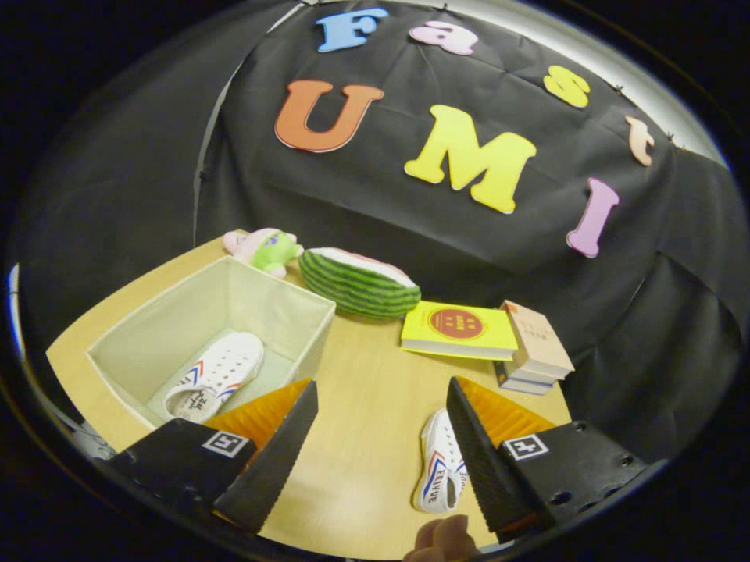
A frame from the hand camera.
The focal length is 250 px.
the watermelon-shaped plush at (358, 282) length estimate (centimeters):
29
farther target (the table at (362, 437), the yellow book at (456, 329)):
yellow book
